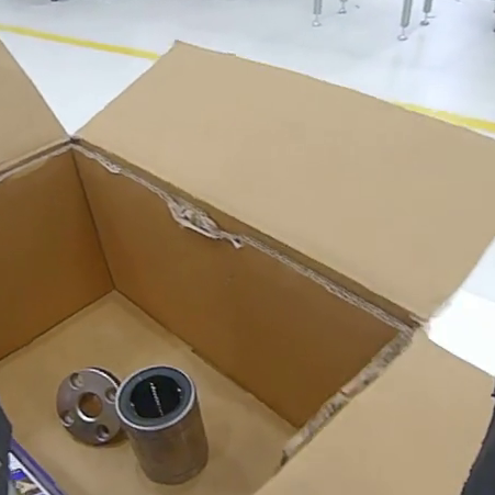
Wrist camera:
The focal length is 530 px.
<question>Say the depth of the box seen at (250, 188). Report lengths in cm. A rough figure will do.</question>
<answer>32</answer>
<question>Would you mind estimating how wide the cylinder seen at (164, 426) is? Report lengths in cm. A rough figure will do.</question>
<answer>5</answer>
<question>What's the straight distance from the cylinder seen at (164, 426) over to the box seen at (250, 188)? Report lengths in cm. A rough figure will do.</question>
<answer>15</answer>
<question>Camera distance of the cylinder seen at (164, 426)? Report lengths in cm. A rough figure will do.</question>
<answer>32</answer>
